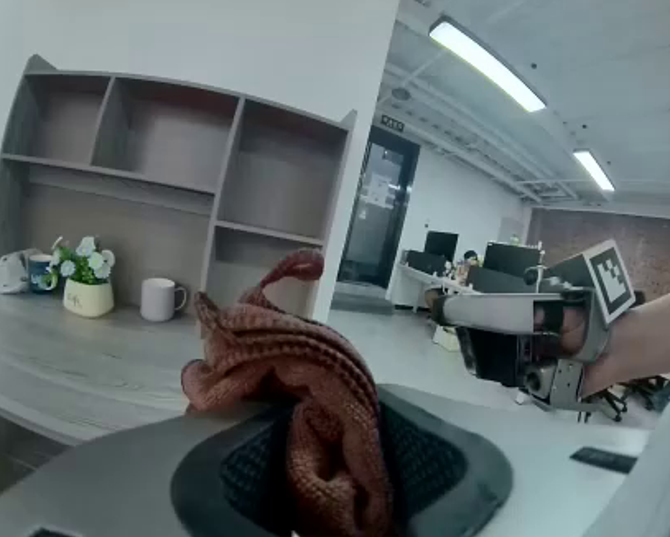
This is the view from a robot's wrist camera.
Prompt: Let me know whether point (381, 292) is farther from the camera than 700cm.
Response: nope

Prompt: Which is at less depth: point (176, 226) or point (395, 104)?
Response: point (176, 226)

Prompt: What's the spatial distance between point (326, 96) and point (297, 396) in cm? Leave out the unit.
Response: 77.4

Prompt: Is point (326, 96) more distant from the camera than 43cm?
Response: yep

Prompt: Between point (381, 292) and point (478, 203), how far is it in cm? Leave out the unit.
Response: 237.7

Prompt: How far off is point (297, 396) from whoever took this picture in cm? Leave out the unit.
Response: 8.6

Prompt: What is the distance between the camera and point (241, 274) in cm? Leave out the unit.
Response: 66.4

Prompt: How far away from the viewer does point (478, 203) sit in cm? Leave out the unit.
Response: 391.8

